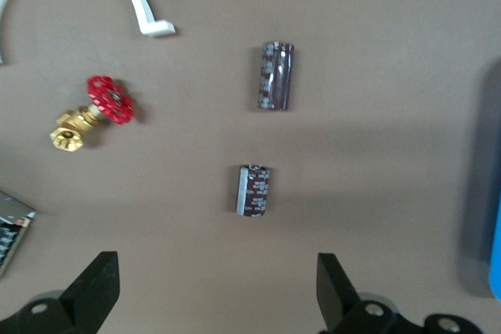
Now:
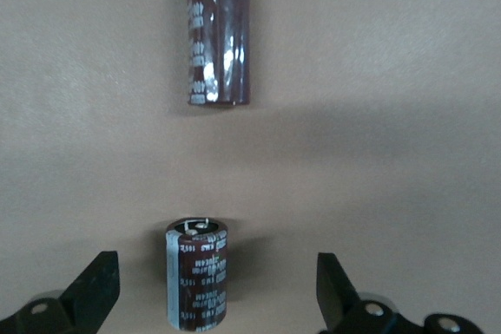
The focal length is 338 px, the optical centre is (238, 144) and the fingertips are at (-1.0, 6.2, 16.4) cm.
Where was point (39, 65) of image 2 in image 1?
[183, 79]
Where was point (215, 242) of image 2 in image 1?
[265, 174]
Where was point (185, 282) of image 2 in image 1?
[249, 191]
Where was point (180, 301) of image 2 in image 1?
[245, 201]
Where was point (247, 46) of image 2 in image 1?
[289, 83]
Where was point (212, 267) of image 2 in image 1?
[262, 186]
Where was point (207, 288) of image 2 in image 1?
[259, 196]
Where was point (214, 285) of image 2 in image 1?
[262, 195]
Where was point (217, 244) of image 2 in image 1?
[265, 175]
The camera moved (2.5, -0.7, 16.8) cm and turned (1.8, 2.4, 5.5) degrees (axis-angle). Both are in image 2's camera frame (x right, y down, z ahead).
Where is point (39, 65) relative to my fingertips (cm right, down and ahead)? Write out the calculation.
Match in image 1: (183, 79)
Lens distortion: small
Corrected for the turn = (183, 79) rotated by (-1.8, -2.4, -5.5) degrees = (163, 96)
Shift in x = 163 - 39 = 124 px
Pixels from centre = 163 - 238 = -75 px
Depth = (focal length * move right - pixels from centre * move ahead) / shift = (338 * 2.5 - (-75) * 16.8) / 124 = (845 - (-1260)) / 124 = 2105 / 124 = 17.0 cm
Right of the camera ~ -10.2 cm
Down from the camera ~ -4.0 cm
Offset = (right, down, depth) - fingertips = (-10.2, -4.0, 17.0) - (-1.0, 6.2, 16.4) = (-9.2, -10.2, 0.6) cm
Between the fingers? no
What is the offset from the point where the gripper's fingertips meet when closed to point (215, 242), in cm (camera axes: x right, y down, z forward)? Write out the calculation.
Match in image 1: (265, 174)
Lens distortion: small
Corrected for the turn = (265, 174) rotated by (-1.8, -2.4, -5.5) degrees = (254, 183)
Shift in y = 183 - 242 = -59 px
Pixels from centre = 183 - 144 = 39 px
Depth = (focal length * move down - pixels from centre * move ahead) / shift = (338 * (-0.7) - 39 * 16.8) / (-59) = (-236.6 - 655.2) / (-59) = -891.8 / (-59) = 15.1 cm
Right of the camera = (x - centre x) * depth / focal length = (215 - 238) * 15.1 / 338 = -1.0 cm
Down from the camera = (y - centre y) * depth / focal length = (242 - 144) * 15.1 / 338 = 4.4 cm
Offset = (right, down, depth) - fingertips = (-1.0, 4.4, 15.1) - (-1.0, 6.2, 16.4) = (0.0, -1.8, -1.3) cm
Between the fingers? no
